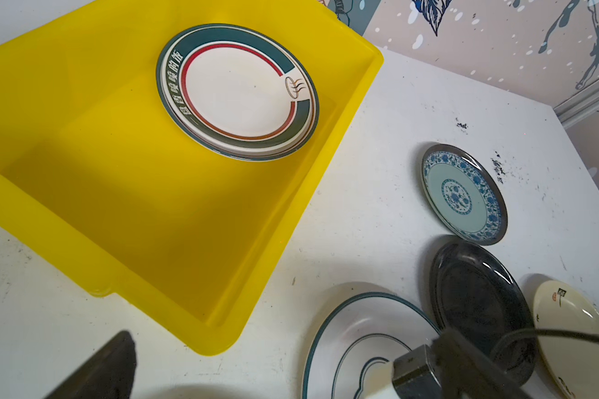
<question>What left/right and up/down correction puts the green-rimmed plate at <236, 88> dead ahead of the jaws?
a: left: 5.9 cm, up: 0.1 cm
b: right: 5.9 cm, up: 0.1 cm</question>
<answer>a</answer>
<question>how much left or right till im lined up with the white plate at <375, 327>
a: right: 9.2 cm
b: left: 9.2 cm</question>
<answer>a</answer>
<question>tcp to the yellow rectangular plastic bin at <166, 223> along the approach axis, how far
a: 17.8 cm
b: 6.1 cm
c: 10.4 cm
d: 30.3 cm</question>
<answer>a</answer>
